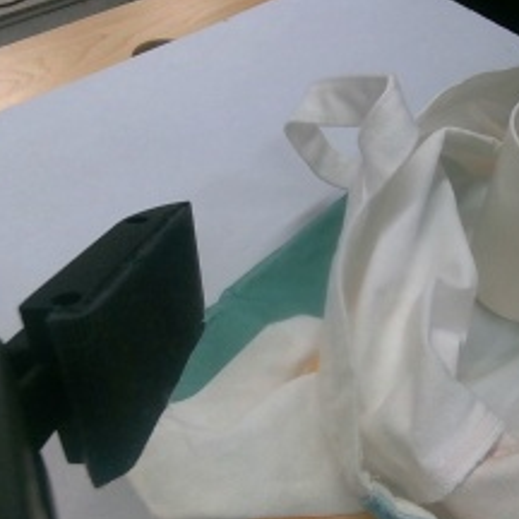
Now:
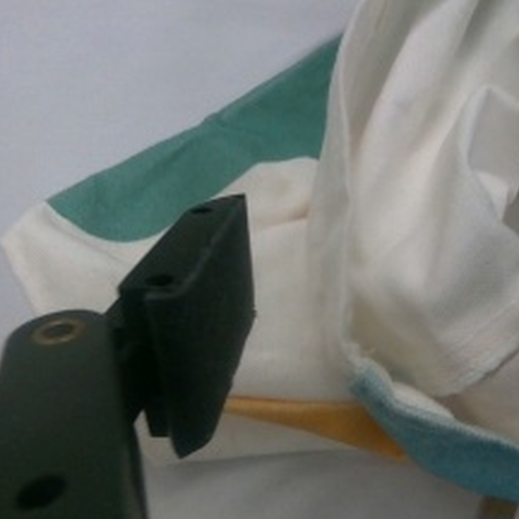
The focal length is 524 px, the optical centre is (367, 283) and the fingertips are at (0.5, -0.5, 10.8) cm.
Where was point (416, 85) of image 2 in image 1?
[387, 275]
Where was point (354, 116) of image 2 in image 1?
[347, 304]
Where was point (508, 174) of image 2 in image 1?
[457, 329]
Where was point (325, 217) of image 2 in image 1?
[335, 380]
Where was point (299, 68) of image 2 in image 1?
[289, 245]
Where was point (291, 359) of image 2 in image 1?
[316, 484]
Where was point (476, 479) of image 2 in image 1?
out of view
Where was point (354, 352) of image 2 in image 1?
[366, 479]
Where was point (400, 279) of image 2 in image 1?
[392, 425]
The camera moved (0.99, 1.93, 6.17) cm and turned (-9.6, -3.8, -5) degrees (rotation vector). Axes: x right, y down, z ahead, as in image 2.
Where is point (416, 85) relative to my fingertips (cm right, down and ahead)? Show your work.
Same point in image 1: (387, 275)
Lens distortion: small
With the camera's turn undone = (387, 275) rotated by (9.6, 3.8, 5) degrees = (427, 189)
Shift in y = 189 - 85 = 104 px
Pixels from centre = 189 - 283 = -94 px
Depth = (focal length * move down - pixels from centre * move ahead) / shift = (524 * 1.93 - (-94) * 6.17) / 104 = (1011.32 - (-579.98)) / 104 = 1591.3 / 104 = 15.3 cm
Right of the camera = (x - centre x) * depth / focal length = (416 - 367) * 15.3 / 524 = 1.4 cm
Down from the camera = (y - centre y) * depth / focal length = (85 - 283) * 15.3 / 524 = -5.8 cm
From the fingertips = (right, down, depth) - fingertips = (1.4, -5.8, 15.3) - (0.5, -0.5, 10.8) = (0.9, -5.3, 4.5) cm
Between the fingers? no
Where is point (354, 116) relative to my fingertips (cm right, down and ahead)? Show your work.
Same point in image 1: (347, 304)
Lens distortion: small
With the camera's turn undone = (347, 304) rotated by (9.6, 3.8, 5) degrees = (384, 216)
Shift in y = 216 - 116 = 100 px
Pixels from centre = 216 - 283 = -67 px
Depth = (focal length * move down - pixels from centre * move ahead) / shift = (524 * 1.93 - (-67) * 6.17) / 100 = (1011.32 - (-413.39)) / 100 = 1424.71 / 100 = 14.2 cm
Right of the camera = (x - centre x) * depth / focal length = (354 - 367) * 14.2 / 524 = -0.4 cm
Down from the camera = (y - centre y) * depth / focal length = (116 - 283) * 14.2 / 524 = -4.5 cm
From the fingertips = (right, down, depth) - fingertips = (-0.4, -4.5, 14.2) - (0.5, -0.5, 10.8) = (-0.9, -4.0, 3.4) cm
Between the fingers? no
